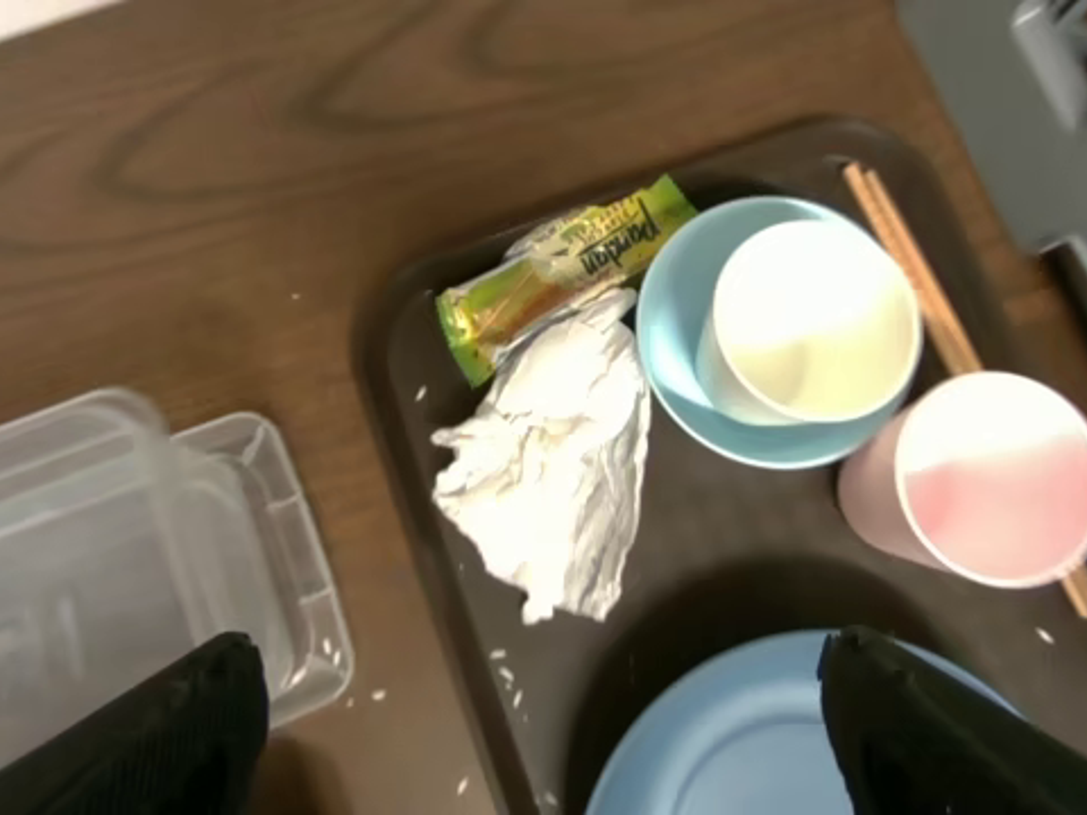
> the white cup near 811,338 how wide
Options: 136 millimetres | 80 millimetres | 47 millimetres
80 millimetres
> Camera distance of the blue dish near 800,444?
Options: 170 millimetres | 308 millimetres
308 millimetres
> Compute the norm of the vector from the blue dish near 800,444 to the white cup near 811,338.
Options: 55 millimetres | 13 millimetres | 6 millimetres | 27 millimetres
55 millimetres
